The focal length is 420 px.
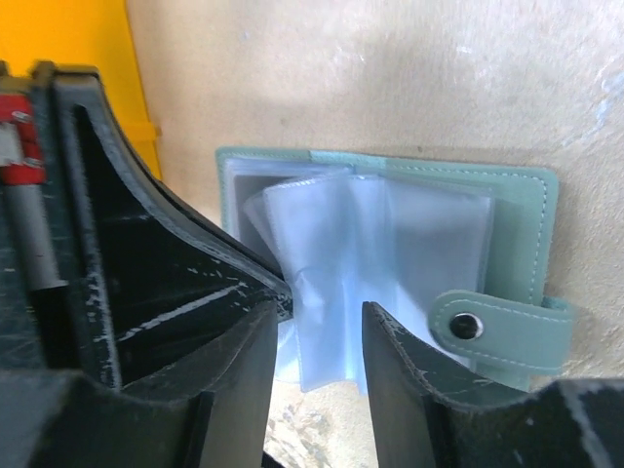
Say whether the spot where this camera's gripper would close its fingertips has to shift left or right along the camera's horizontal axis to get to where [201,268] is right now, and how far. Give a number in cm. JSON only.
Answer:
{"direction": "left", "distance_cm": 4.0}

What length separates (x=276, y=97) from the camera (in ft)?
0.638

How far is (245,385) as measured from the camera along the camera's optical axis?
0.276 ft

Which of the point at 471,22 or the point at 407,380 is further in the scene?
the point at 471,22

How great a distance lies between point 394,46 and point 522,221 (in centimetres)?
7.8

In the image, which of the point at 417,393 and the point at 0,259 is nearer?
the point at 417,393

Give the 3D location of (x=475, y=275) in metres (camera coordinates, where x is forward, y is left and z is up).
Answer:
(0.140, -0.055, -0.014)

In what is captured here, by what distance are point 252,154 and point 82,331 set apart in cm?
11.3

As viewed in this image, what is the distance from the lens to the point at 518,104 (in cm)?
13.4

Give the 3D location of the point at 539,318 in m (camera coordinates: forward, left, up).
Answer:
(0.114, -0.063, -0.023)

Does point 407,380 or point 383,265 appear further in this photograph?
point 383,265

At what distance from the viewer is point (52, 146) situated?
3.90 inches

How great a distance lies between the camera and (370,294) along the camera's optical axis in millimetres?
174

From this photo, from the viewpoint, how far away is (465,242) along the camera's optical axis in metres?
0.141

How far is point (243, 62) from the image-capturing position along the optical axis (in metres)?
0.202

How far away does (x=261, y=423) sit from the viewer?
10.7cm

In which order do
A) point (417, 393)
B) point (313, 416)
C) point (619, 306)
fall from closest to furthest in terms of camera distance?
point (417, 393)
point (619, 306)
point (313, 416)

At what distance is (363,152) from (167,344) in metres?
0.105

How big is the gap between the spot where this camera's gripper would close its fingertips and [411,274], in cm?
4.0

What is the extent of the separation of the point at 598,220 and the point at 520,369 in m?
0.052

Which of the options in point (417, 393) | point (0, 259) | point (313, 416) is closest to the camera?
point (417, 393)

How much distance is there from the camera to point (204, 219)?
6.44 inches

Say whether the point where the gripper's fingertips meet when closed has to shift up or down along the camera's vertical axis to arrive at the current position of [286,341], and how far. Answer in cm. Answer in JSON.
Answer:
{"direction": "down", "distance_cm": 2.0}

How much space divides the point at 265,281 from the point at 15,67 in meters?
0.155

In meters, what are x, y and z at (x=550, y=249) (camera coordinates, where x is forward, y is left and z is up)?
(0.137, -0.079, -0.005)

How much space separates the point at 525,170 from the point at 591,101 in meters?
0.026

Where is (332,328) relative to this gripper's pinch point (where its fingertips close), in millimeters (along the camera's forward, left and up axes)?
(35, -7, -13)
